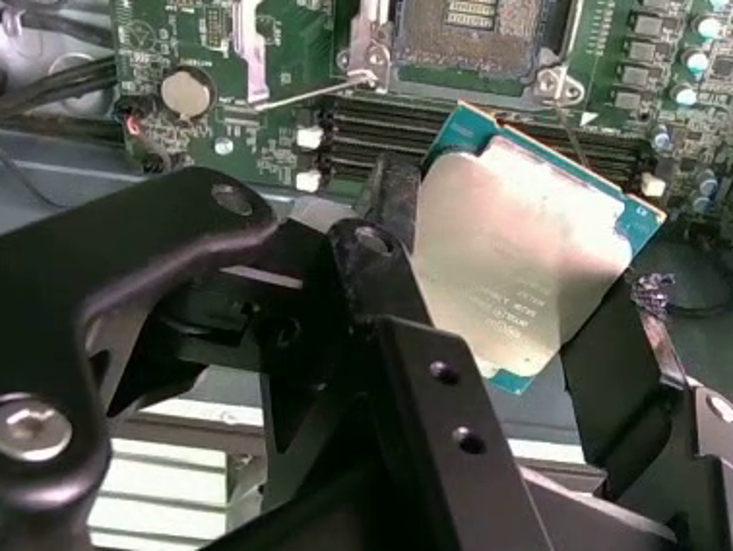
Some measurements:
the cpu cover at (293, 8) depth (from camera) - 31.1 centimetres
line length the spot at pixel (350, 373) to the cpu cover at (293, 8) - 24.9 centimetres
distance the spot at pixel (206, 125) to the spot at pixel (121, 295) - 27.3 centimetres
